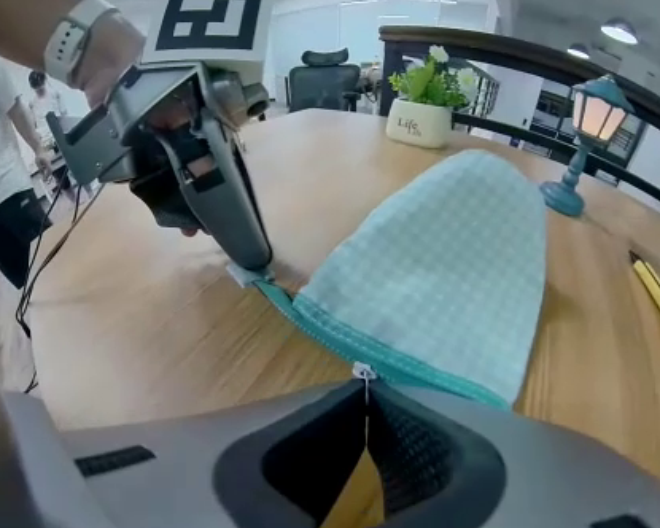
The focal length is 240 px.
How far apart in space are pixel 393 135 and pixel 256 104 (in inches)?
13.07

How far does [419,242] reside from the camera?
155mm

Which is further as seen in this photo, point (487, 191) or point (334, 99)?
point (334, 99)

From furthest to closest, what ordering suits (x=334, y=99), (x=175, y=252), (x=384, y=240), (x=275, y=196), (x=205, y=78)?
(x=334, y=99) → (x=275, y=196) → (x=175, y=252) → (x=384, y=240) → (x=205, y=78)

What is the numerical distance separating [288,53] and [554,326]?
657.0 centimetres

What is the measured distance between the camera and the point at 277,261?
187 mm

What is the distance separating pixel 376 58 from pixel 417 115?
4.826 m

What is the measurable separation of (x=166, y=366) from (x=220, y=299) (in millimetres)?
57

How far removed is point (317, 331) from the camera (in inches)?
5.49

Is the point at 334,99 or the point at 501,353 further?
the point at 334,99

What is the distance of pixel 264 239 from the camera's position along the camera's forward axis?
173mm

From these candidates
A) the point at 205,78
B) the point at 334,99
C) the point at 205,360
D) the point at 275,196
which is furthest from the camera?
the point at 334,99

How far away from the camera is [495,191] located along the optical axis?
0.146 meters

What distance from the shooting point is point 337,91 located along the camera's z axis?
4.868ft

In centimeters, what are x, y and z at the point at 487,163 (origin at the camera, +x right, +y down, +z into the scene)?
(11.8, -7.9, 15.0)

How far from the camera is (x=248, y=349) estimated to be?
138 millimetres

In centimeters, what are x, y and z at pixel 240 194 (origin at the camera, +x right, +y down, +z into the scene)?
(-5.6, -4.2, 14.4)

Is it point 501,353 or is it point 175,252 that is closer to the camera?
point 501,353

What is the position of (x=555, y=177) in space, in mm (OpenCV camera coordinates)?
(424, -170, 321)

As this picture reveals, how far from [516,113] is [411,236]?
6745 mm

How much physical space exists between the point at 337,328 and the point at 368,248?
2.26 inches

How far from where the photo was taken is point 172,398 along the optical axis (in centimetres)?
11.8

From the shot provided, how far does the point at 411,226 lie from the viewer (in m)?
0.158
